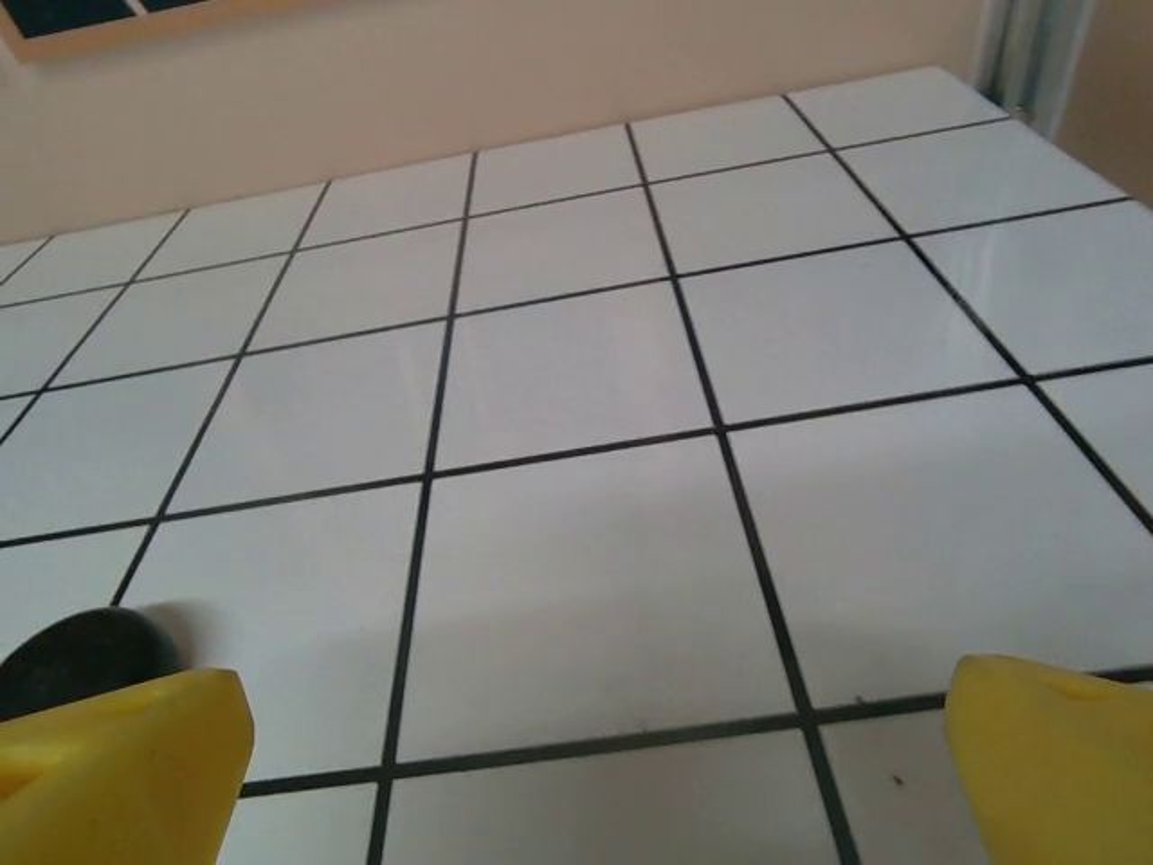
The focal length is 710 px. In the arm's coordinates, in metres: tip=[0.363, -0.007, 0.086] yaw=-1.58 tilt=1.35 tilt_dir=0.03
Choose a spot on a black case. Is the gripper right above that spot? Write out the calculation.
Black case: pixel (81, 658)
Spot straight below the gripper: below the image
Error right in the image ≈ -0.144 m
Error up in the image ≈ 0.057 m
Image right, in the arm's axes = (cos(yaw), sin(yaw)) = (cos(-1.58), sin(-1.58)) = (-0.009, -1.000)
Image up, in the arm's axes = (-sin(yaw), cos(yaw)) = (1.000, -0.009)
Move = error right × image right + error up × image up = -0.144 × (-0.009, -1.000) + 0.057 × (1.000, -0.009) = (0.058, 0.143) m
New position = tip + move = (0.363, -0.007) + (0.058, 0.143) = (0.421, 0.136) m
Length of the move = √(0.058² + 0.143²) = 0.154 m
Lined up (within 0.02 m)? 0.154 ≥ 0.02, so no
